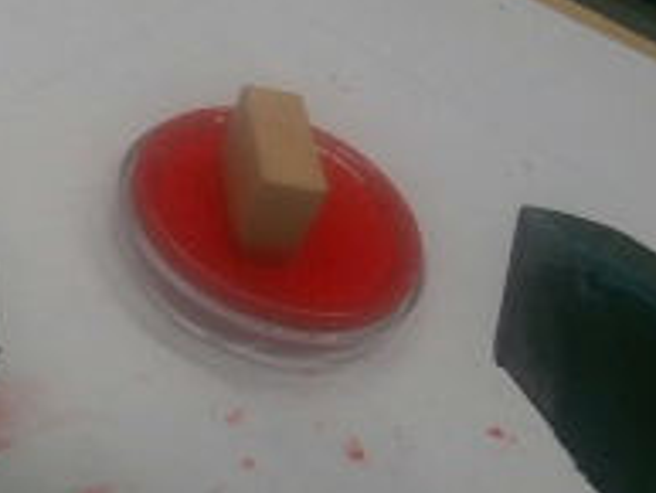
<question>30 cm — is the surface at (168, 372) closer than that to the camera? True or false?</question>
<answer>true</answer>
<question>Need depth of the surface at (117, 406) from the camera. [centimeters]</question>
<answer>14.6 cm</answer>
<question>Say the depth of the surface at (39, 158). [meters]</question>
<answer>0.184 m</answer>
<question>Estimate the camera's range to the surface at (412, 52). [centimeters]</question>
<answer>31.3 cm</answer>
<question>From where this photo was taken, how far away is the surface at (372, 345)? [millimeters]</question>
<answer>181 mm</answer>
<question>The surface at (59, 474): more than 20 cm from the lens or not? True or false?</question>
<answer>false</answer>
